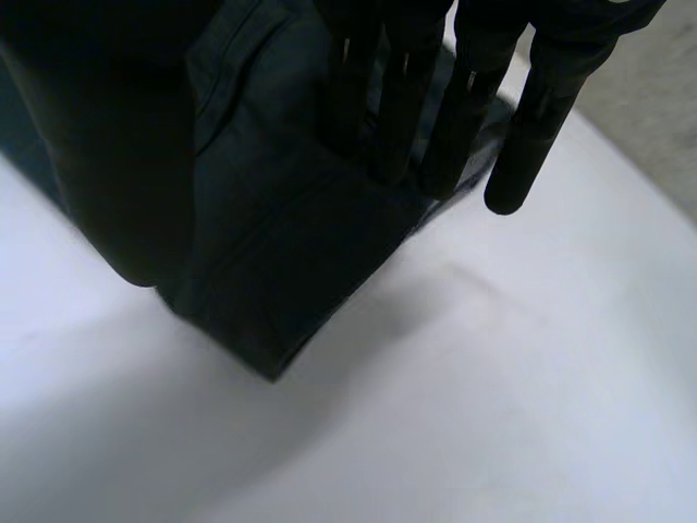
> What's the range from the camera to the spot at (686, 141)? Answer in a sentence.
As far as I can tell, the spot at (686, 141) is 570mm from the camera.
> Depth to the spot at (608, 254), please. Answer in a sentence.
From where the picture was taken, the spot at (608, 254) is about 381mm away.
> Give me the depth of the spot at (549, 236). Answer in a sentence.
In camera coordinates, the spot at (549, 236) has a depth of 346mm.
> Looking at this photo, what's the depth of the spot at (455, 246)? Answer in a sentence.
The photo places the spot at (455, 246) at a depth of 278mm.
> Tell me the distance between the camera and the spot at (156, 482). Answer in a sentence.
The estimated depth of the spot at (156, 482) from the camera is 133mm.
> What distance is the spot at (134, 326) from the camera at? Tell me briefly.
The depth of the spot at (134, 326) is 158mm.
